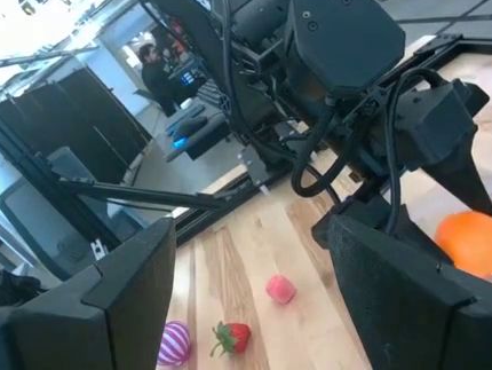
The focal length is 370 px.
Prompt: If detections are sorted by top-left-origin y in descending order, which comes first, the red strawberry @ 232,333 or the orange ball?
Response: the red strawberry

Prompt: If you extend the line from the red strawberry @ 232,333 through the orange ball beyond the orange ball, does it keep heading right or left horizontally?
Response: right

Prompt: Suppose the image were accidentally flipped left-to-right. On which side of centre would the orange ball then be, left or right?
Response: left

